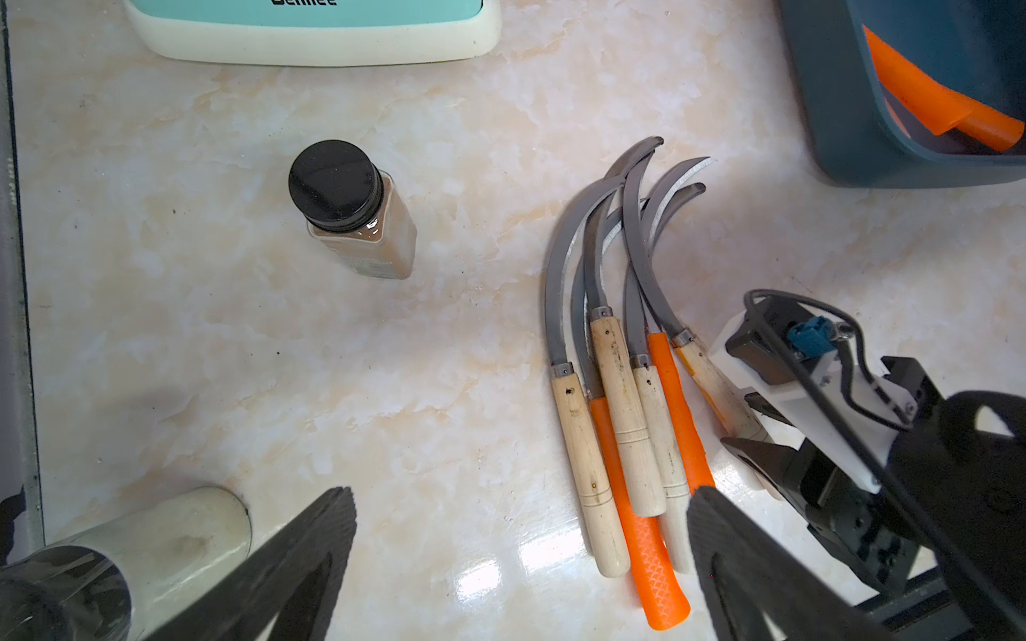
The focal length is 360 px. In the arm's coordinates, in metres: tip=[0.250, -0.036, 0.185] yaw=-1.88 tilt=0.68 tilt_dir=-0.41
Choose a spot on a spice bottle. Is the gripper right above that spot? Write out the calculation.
Spice bottle: at (347, 198)
Where the gripper would land: (498, 431)
Gap right in the picture ≈ -0.079 m
Gap up in the picture ≈ 0.115 m
Picture right, in the arm's axes = (cos(yaw), sin(yaw)) = (cos(-1.88), sin(-1.88)) = (-0.304, -0.953)
Picture up, in the arm's axes = (-sin(yaw), cos(yaw)) = (0.953, -0.304)
Move = gap right × picture right + gap up × picture up = -0.079 × (-0.304, -0.953) + 0.115 × (0.953, -0.304) = (0.134, 0.040) m
New position = tip + move = (0.250, -0.036) + (0.134, 0.040) = (0.384, 0.004) m
Distance to move = √(0.134² + 0.040²) = 0.140 m
Lined up (within 0.02 m)? 0.140 ≥ 0.02, so no
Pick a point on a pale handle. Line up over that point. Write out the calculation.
Pale handle: at (604, 528)
Where the gripper would land: (498, 431)
Gap right in the picture ≈ 0.070 m
Gap up in the picture ≈ -0.056 m
Picture right, in the arm's axes = (cos(yaw), sin(yaw)) = (cos(-1.88), sin(-1.88)) = (-0.304, -0.953)
Picture up, in the arm's axes = (-sin(yaw), cos(yaw)) = (0.953, -0.304)
Move = gap right × picture right + gap up × picture up = 0.070 × (-0.304, -0.953) + (-0.056) × (0.953, -0.304) = (-0.075, -0.050) m
New position = tip + move = (0.250, -0.036) + (-0.075, -0.050) = (0.175, -0.086) m
Distance to move = √((-0.075)² + (-0.050)²) = 0.090 m
Lined up before moving (within 0.02 m)? 0.090 ≥ 0.02, so no
